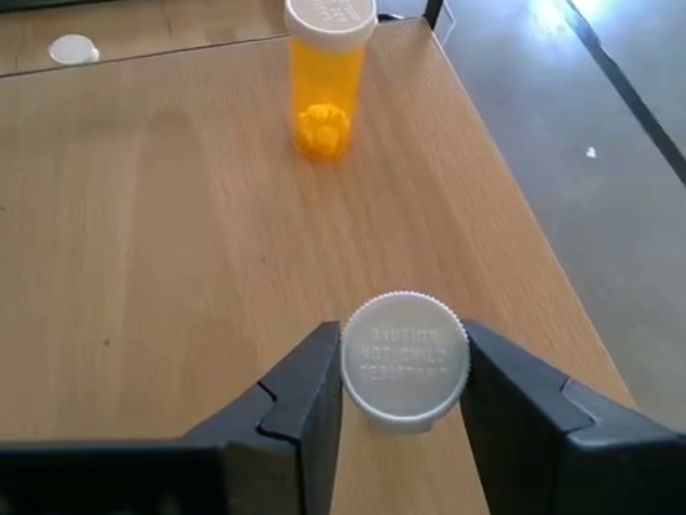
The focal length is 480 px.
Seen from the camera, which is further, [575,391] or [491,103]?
[491,103]

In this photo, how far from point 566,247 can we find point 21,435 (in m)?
1.391

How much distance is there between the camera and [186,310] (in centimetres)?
15.4

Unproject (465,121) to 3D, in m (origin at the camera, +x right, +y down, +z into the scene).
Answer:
(0.052, -0.057, 0.198)

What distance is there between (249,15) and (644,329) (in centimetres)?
127.1

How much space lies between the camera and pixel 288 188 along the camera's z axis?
17.6 centimetres

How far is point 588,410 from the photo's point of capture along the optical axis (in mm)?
64

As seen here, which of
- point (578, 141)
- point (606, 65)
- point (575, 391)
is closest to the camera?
point (575, 391)

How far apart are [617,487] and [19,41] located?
0.481m

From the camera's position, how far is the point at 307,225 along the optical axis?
17.1 centimetres

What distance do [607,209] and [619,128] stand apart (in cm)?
33.4

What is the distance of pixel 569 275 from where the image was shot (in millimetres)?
1281

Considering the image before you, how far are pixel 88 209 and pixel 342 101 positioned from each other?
3.74 inches

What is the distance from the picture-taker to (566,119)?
4.982ft

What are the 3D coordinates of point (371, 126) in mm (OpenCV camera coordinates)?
(12, -53, 192)

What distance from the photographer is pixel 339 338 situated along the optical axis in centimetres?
9.4

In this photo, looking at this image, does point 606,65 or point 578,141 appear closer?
point 578,141

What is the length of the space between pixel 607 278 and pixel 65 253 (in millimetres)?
1401

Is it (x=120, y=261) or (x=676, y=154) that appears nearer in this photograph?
(x=120, y=261)

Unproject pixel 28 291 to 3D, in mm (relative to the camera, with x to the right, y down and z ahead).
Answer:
(-99, 11, 152)

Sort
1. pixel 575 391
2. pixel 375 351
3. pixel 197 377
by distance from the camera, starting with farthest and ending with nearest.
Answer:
pixel 197 377
pixel 375 351
pixel 575 391

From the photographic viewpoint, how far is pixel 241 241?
166mm

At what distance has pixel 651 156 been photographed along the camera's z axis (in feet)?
4.884
